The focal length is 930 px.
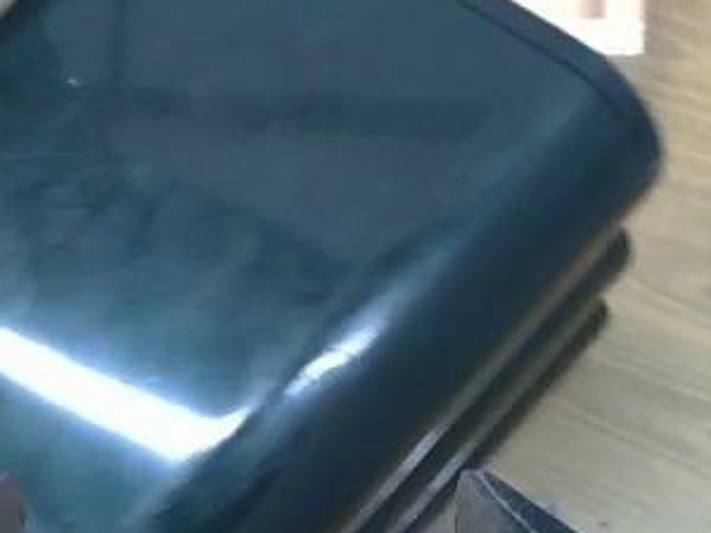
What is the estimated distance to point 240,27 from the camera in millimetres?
269

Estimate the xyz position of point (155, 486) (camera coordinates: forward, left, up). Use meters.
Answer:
(0.217, 0.048, -0.053)

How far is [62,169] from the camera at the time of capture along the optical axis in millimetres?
257

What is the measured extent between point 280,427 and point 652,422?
0.220m

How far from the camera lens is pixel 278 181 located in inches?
9.72

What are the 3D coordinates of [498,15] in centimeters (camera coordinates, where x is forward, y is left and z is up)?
(25.7, -3.7, 6.5)

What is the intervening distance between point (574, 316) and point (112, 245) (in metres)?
0.149

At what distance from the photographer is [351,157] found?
0.247m

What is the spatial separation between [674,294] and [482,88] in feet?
0.662

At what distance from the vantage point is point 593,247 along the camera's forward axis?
259mm

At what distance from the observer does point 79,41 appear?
276 millimetres

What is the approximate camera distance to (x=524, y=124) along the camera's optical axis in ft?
0.805

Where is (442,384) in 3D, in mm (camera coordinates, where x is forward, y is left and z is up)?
(241, -22, -31)

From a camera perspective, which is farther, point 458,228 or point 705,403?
point 705,403

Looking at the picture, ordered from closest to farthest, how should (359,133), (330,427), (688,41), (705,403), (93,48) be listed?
(330,427) → (359,133) → (93,48) → (705,403) → (688,41)

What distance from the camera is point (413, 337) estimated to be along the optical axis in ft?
0.766

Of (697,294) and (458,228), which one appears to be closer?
(458,228)

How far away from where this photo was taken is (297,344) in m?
0.229

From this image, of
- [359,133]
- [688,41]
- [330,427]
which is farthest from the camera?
[688,41]

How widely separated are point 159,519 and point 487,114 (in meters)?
0.131

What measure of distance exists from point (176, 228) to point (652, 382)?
23.7 cm

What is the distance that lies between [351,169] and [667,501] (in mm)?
218
